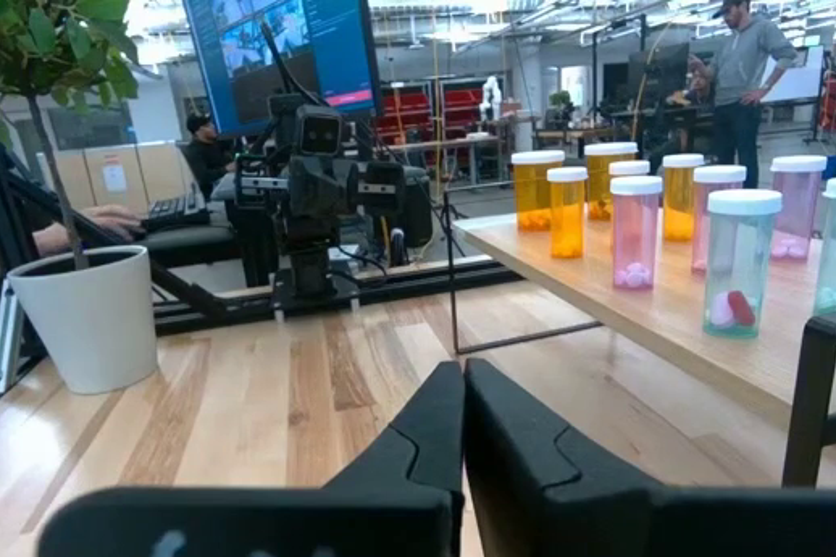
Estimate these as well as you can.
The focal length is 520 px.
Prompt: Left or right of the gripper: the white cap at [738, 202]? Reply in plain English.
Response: right

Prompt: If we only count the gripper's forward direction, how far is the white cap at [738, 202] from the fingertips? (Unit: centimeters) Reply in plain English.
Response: The white cap at [738, 202]: 11.8 centimeters.

